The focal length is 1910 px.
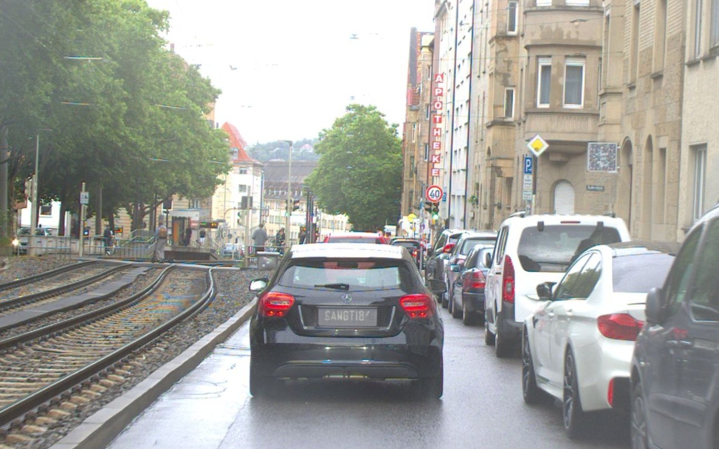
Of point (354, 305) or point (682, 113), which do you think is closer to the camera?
point (354, 305)

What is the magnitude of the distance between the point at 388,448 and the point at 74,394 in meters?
4.39

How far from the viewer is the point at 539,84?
74387mm

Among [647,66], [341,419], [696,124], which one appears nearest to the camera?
[341,419]

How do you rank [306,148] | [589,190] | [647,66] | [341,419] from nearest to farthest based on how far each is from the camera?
1. [341,419]
2. [647,66]
3. [589,190]
4. [306,148]

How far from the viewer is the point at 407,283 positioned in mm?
16469

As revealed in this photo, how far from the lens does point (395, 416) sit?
53.0ft

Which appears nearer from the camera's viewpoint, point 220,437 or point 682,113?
point 220,437

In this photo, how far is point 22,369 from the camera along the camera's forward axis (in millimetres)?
20072

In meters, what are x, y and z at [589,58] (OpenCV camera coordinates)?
(7.60, -5.48, 63.15)

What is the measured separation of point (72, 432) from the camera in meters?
14.2

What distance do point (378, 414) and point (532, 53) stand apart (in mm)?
60546

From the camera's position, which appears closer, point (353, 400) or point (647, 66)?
point (353, 400)

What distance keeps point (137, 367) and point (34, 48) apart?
60.7m

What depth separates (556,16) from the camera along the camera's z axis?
63.4m

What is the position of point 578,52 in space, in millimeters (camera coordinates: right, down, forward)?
(7203, -5630, 62945)

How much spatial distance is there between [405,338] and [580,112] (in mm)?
47295

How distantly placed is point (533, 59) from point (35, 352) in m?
54.9

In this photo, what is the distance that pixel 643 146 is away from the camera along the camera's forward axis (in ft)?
152

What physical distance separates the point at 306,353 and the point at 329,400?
815 millimetres

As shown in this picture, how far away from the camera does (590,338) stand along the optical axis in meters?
14.0

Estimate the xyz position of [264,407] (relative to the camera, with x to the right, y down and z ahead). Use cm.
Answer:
(-82, 158, 1660)

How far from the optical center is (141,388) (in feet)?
57.0
